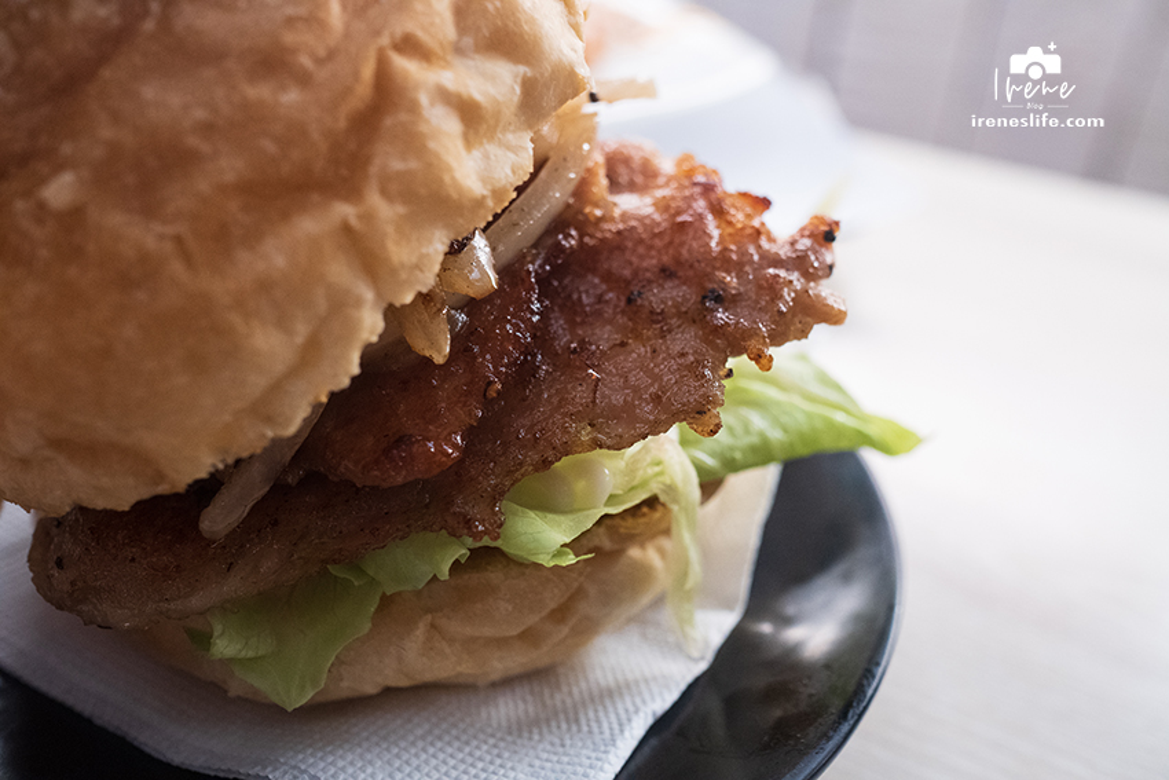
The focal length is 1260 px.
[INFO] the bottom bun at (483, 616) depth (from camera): 173 mm.
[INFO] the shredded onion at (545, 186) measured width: 6 mm.
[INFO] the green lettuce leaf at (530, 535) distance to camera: 168 mm.
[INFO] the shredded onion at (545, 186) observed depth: 176 mm.
